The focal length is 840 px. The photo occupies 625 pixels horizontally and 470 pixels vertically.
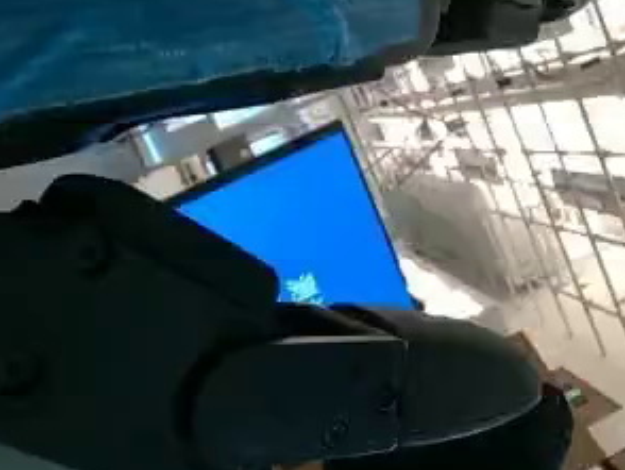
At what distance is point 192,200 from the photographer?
1299mm

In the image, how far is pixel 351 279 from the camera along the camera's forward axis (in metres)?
1.36

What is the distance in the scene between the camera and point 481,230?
5.95 metres

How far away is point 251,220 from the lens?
4.330ft

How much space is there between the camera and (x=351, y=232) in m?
1.35

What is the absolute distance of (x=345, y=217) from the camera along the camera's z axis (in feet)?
4.41

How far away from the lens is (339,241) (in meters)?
1.35

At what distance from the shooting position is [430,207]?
5.96 metres
